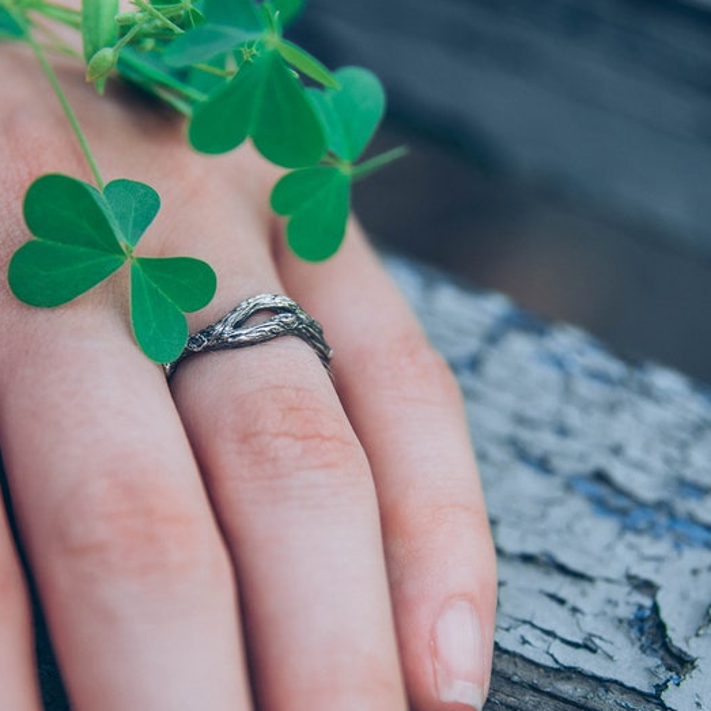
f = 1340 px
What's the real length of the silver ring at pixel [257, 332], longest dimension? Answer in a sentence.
Measured end to end, the silver ring at pixel [257, 332] is approximately 0.8 inches.
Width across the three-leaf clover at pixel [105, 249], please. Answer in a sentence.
Width-wise, the three-leaf clover at pixel [105, 249] comes in at 0.9 inches.
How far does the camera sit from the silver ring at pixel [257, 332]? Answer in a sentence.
From the lens, the silver ring at pixel [257, 332] is about 6.4 inches away.
